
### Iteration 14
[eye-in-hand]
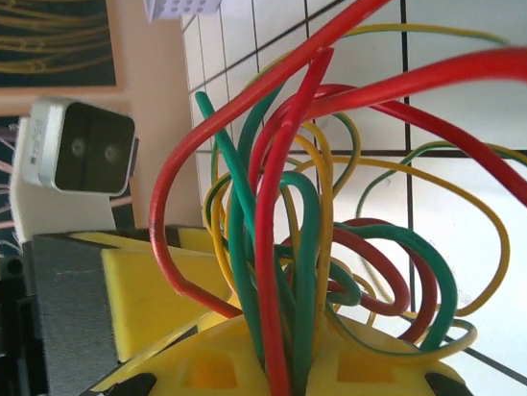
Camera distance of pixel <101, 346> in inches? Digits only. 4.7
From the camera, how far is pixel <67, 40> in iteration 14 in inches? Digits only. 25.5

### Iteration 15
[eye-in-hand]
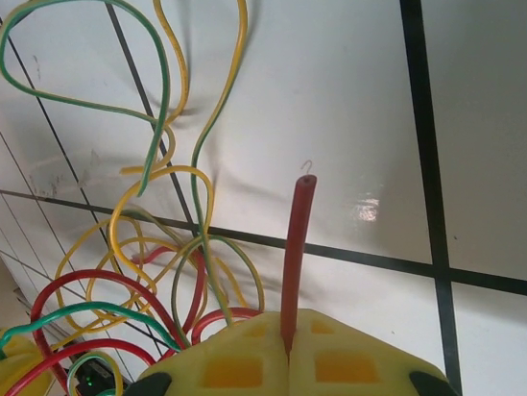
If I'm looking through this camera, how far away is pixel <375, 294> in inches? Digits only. 4.2

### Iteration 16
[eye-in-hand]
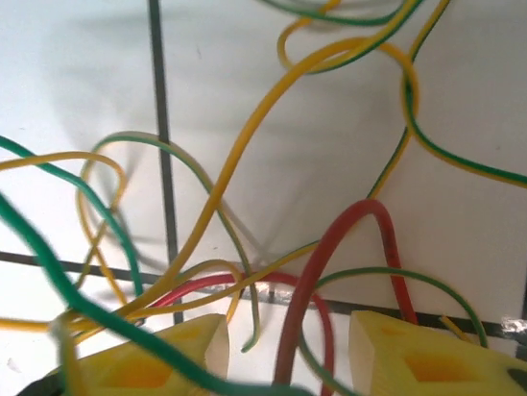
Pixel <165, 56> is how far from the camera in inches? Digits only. 4.2

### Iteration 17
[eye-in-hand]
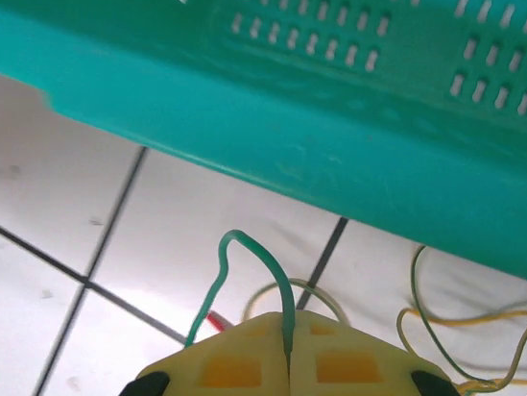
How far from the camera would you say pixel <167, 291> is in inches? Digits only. 7.2
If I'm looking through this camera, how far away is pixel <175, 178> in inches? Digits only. 7.1
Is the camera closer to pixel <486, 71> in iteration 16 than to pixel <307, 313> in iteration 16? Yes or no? Yes

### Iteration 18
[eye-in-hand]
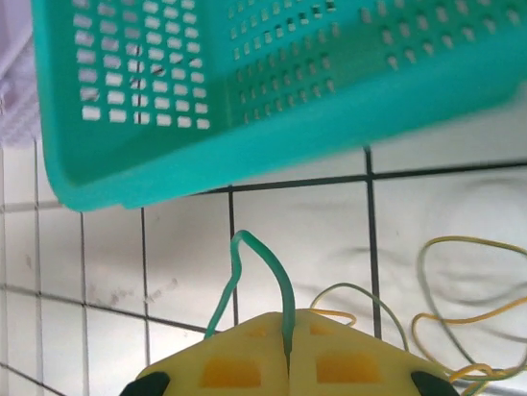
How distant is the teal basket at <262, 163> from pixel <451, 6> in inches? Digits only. 5.2
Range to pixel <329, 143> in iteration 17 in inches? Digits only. 2.4
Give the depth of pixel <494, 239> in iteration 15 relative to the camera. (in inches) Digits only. 3.1

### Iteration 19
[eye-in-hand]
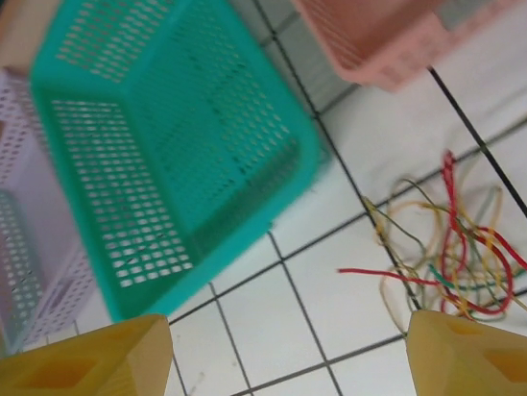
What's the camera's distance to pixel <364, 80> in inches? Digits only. 9.2
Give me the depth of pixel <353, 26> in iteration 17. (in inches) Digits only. 6.2
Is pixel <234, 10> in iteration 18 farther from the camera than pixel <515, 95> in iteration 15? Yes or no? Yes
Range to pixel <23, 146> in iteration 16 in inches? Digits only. 5.2
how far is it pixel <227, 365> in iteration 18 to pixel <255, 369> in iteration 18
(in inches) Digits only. 0.2
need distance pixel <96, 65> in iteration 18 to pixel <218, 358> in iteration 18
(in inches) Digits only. 7.5
